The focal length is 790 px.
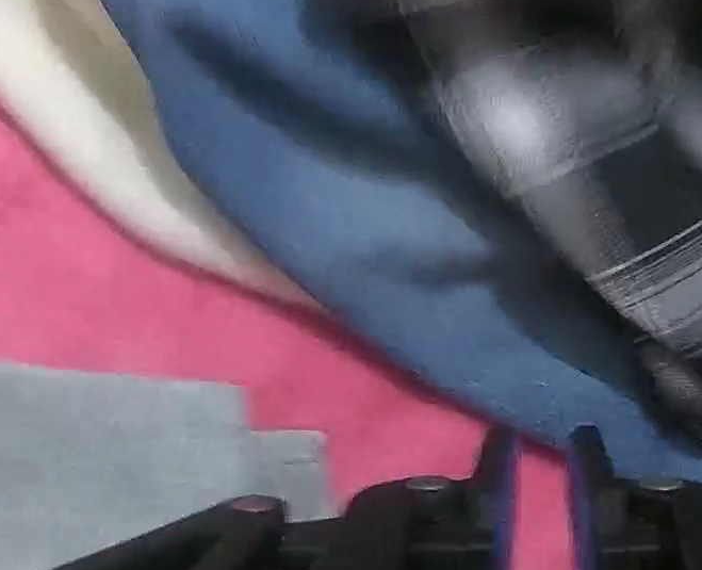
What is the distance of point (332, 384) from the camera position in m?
0.224

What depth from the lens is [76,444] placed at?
181mm

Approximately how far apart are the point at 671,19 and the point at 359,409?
13.8cm

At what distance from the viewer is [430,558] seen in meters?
0.091

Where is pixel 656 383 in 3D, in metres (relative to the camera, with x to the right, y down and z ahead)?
(0.088, 0.029, 0.215)

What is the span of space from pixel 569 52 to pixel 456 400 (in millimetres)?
100

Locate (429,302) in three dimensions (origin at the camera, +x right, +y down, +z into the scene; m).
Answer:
(0.022, 0.005, 0.224)

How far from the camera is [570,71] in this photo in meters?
0.196

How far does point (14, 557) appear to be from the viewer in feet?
0.534

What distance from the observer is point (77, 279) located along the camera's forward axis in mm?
227

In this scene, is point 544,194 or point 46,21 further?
point 46,21

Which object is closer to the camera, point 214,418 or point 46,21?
point 214,418

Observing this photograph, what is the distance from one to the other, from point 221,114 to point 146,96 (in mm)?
45

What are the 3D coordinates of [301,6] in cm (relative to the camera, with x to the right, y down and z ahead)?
(-1.6, -7.8, 21.7)

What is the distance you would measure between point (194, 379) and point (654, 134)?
0.135 metres

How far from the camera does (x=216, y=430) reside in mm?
193

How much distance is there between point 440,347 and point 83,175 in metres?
0.127

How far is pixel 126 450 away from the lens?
0.184 metres

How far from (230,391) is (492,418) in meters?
0.077

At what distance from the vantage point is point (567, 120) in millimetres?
196

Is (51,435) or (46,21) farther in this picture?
(46,21)
